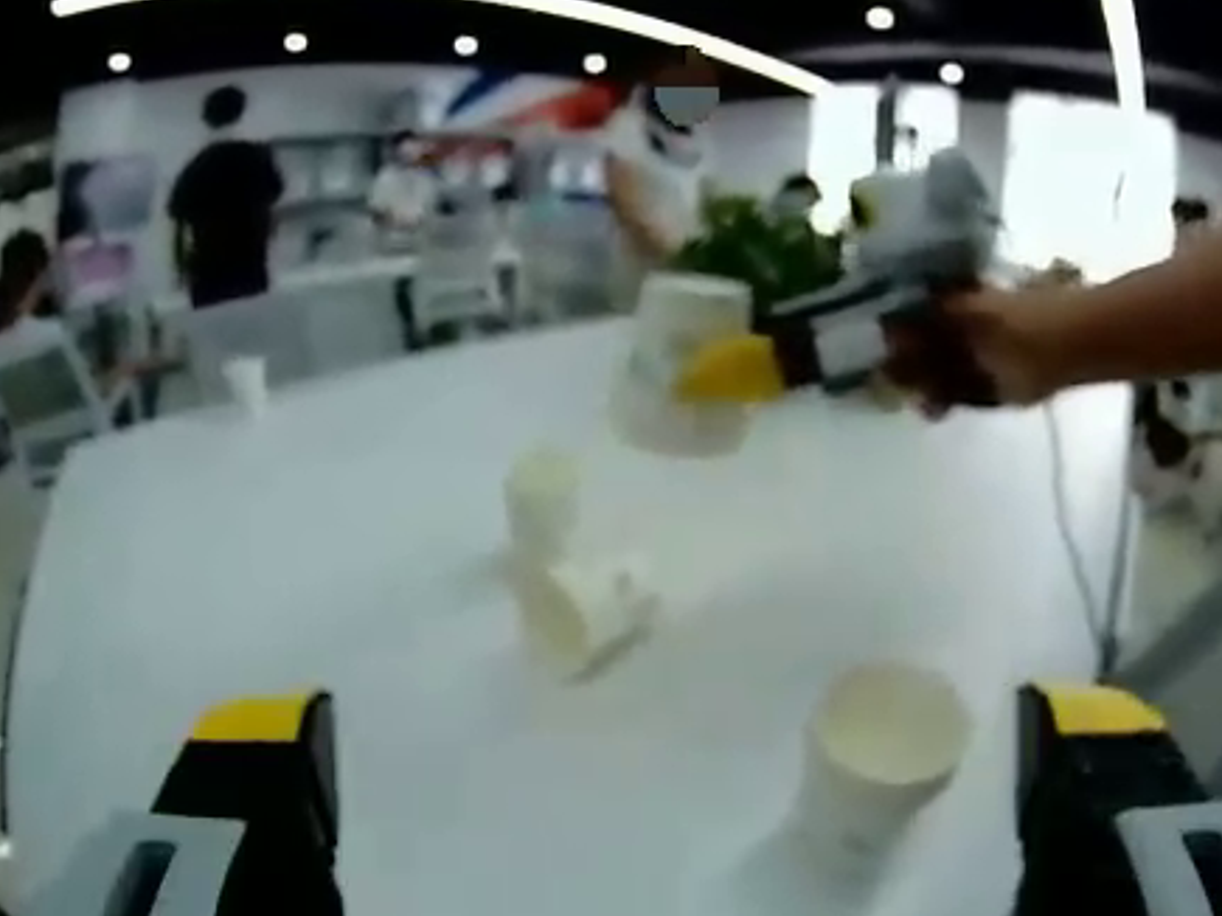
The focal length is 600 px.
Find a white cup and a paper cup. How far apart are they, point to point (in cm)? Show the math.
White cup: pixel (684, 313), depth ≈ 29.3 cm
Paper cup: pixel (889, 731), depth ≈ 21.8 cm
Difference across the image ≈ 20.4 cm
Depth difference = 29.3 − 21.8 = 7.5 cm
Distance = √(difference across the image² + depth difference²) = √(20.4² + 7.5²) = 21.7 cm
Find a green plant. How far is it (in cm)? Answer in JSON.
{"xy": [757, 248], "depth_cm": 88.4}
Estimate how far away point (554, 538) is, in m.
0.49
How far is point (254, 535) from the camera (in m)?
0.51
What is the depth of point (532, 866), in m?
0.24
